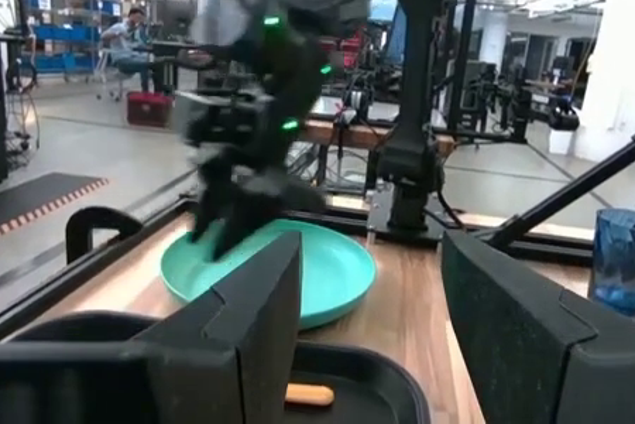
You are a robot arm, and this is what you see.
Relative to where the gripper currently aims, the orange handle at (302, 395) lies 0.038 metres to the left and 0.243 metres down.
The fingertips would come level with the orange handle at (302, 395) after a forward move of 0.192 metres.
